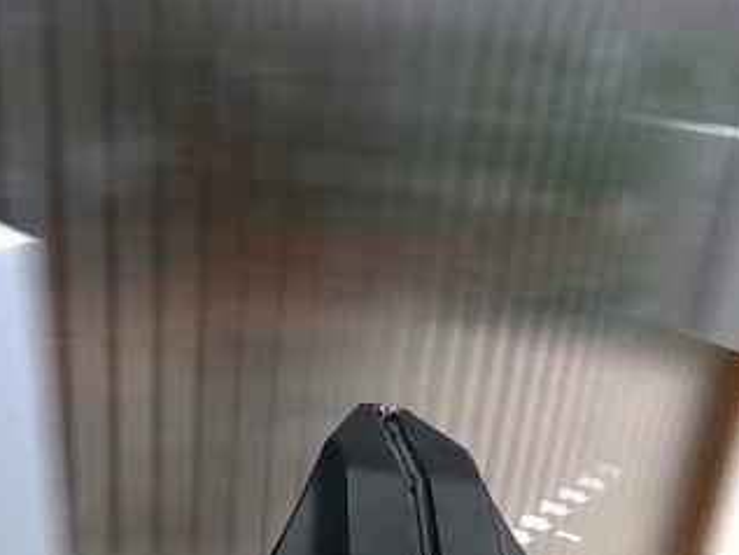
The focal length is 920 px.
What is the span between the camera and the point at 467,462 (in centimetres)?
8.9

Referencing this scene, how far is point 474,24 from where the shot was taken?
16.0cm

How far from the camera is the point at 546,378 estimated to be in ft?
0.70

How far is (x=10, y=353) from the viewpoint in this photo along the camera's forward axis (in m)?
0.09

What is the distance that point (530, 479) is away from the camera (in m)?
0.22

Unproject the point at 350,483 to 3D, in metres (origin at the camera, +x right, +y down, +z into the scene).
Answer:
(-0.002, 0.019, 0.082)

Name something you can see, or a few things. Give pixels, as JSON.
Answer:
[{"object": "ribbed door", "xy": [348, 159]}]

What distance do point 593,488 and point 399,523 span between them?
0.18 m

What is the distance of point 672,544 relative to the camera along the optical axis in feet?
0.99

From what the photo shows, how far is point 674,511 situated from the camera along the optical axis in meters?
0.29

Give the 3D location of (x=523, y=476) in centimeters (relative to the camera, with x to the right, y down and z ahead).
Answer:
(3.7, 4.8, 21.9)

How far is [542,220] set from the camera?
0.19 m
